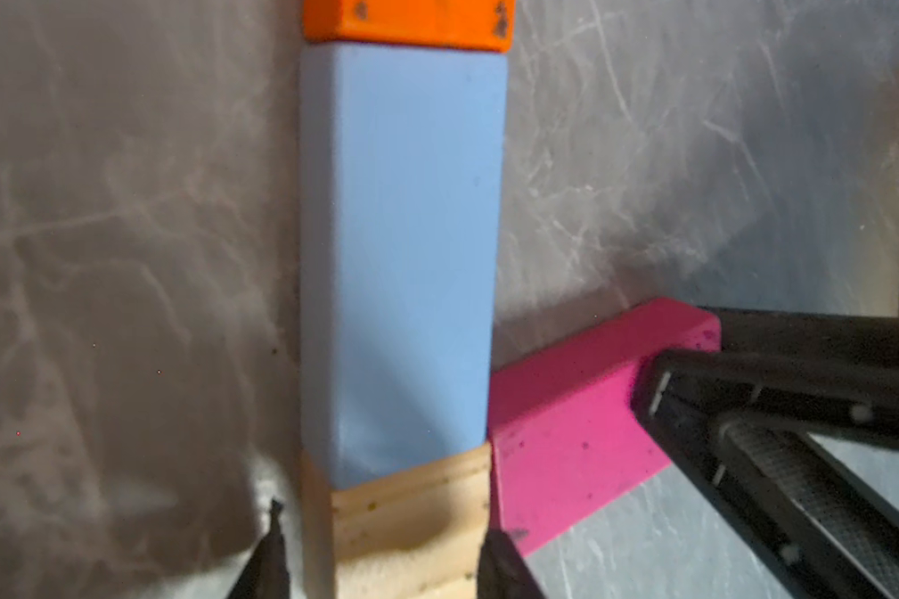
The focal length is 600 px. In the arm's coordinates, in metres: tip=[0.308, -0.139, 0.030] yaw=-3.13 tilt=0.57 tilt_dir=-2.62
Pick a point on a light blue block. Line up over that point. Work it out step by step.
Light blue block: pixel (398, 110)
Going straight down, the gripper lands at: (384, 560)
Error right in the image ≈ 0.001 m
Error up in the image ≈ 0.067 m
Image right, in the arm's axes = (cos(yaw), sin(yaw)) = (cos(-3.13), sin(-3.13)) = (-1.000, -0.012)
Image up, in the arm's axes = (-sin(yaw), cos(yaw)) = (0.012, -1.000)
Move = error right × image right + error up × image up = 0.001 × (-1.000, -0.012) + 0.067 × (0.012, -1.000) = (0.000, -0.067) m
Goal = tip + move = (0.308, -0.139) + (0.000, -0.067) = (0.308, -0.206) m
Length of the move = √(0.000² + (-0.067)²) = 0.067 m
Lined up to begin with (within 0.02 m)? 0.067 ≥ 0.02, so no
